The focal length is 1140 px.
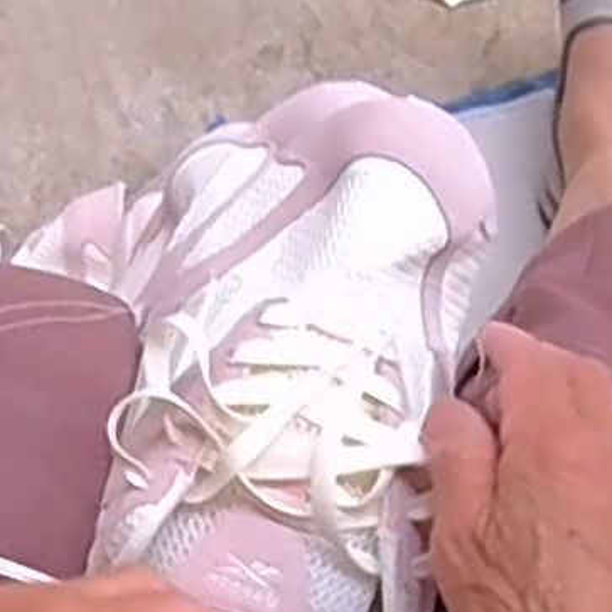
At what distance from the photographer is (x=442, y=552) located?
0.340 m

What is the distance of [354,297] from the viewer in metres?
0.399

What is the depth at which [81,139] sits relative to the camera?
863 millimetres

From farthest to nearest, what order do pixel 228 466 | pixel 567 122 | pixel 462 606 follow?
pixel 567 122, pixel 228 466, pixel 462 606

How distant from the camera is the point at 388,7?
908mm

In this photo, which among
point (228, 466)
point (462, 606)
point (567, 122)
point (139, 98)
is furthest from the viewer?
point (139, 98)

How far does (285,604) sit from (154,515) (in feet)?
0.169

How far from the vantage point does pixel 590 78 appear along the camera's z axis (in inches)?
30.49

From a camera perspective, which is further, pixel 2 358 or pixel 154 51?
pixel 154 51

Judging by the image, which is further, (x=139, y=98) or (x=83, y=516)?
(x=139, y=98)

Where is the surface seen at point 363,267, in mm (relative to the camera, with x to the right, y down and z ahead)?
(20, -14, 401)

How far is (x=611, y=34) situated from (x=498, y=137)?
0.116m

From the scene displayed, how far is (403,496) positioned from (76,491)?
0.113 meters

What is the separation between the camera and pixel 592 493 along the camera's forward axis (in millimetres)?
334

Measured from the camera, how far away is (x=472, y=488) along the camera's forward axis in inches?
13.63

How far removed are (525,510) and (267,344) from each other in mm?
107

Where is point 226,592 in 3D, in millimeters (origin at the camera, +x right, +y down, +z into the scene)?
(-26, 93, 375)

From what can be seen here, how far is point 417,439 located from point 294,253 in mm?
82

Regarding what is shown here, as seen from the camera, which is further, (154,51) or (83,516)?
(154,51)

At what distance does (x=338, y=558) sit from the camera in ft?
1.227

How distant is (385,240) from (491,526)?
114 millimetres

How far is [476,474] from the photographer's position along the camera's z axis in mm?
349

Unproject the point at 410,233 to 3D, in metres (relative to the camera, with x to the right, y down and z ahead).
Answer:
(0.037, -0.026, 0.405)
